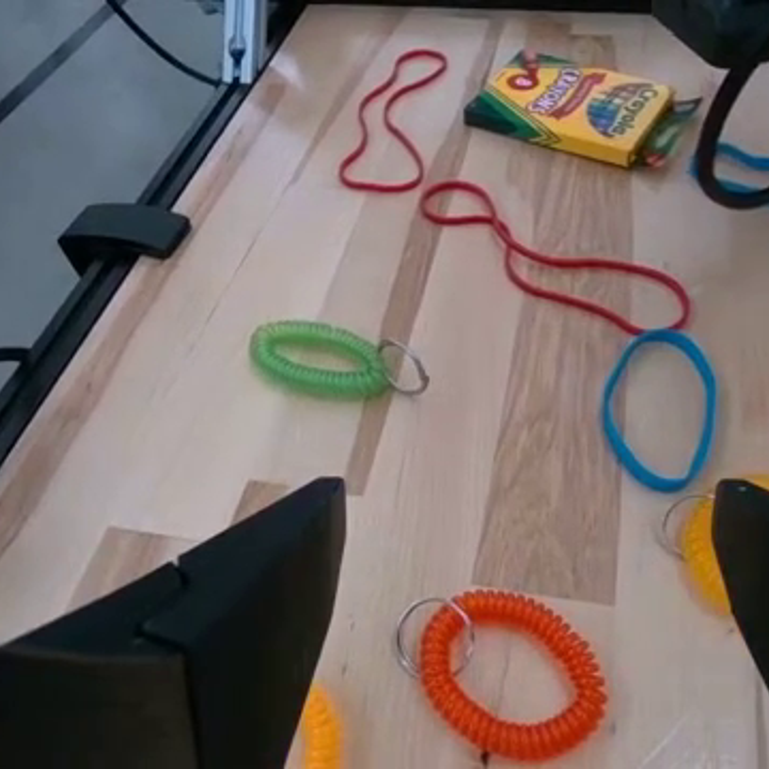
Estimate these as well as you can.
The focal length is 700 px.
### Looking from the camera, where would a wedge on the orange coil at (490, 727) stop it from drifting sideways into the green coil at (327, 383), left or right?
Left

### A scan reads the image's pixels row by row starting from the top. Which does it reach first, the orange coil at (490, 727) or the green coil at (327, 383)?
The green coil

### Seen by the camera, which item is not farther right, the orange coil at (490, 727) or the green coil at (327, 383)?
The green coil

